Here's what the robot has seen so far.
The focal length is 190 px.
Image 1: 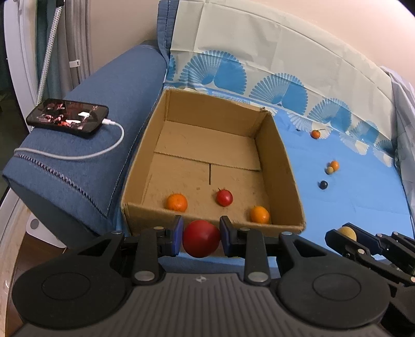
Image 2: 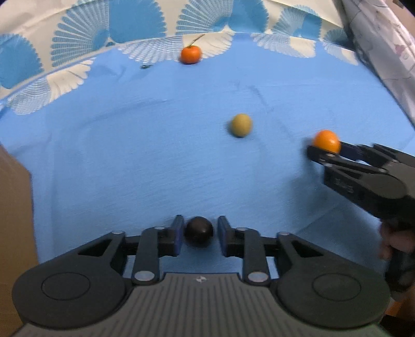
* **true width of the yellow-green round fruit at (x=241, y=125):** 2.7 cm.
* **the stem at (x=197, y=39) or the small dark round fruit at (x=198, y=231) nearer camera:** The small dark round fruit.
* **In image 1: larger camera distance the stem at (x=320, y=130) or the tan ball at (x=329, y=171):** The stem.
